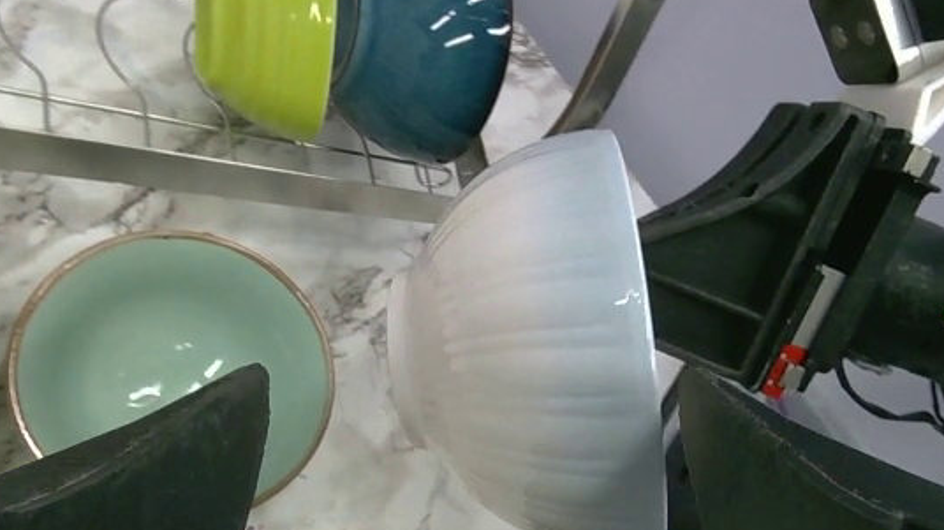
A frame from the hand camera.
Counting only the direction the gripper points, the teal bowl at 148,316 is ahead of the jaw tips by 10.9 centimeters.
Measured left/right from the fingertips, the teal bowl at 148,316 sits 15.2 centimeters left.
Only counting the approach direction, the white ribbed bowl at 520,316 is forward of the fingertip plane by 1.2 centimeters.
